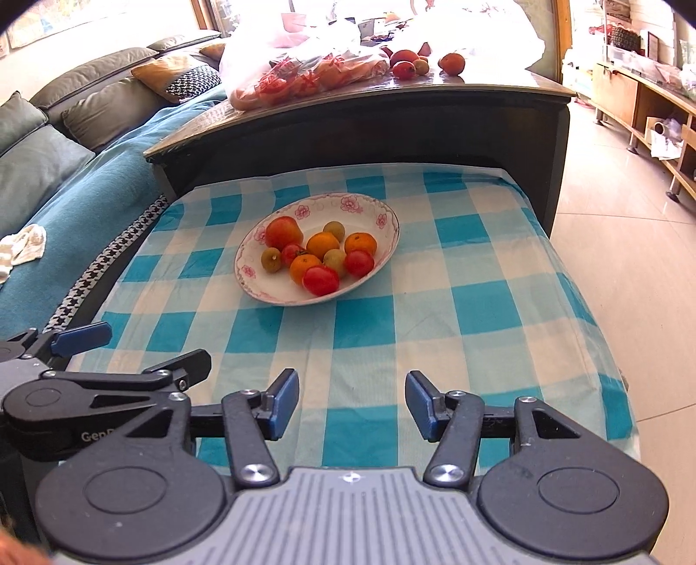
Query: Is the width of the small red tomato near (x=320, y=279) larger than 0.02 m? True or false?
Result: True
Query: the move from the small red tomato near (x=320, y=279) to the white floral plate near (x=359, y=212) in camera left/right, up/down, forward/back? Measure in m. Positive means right and up and forward.
Result: +0.037, +0.088, +0.091
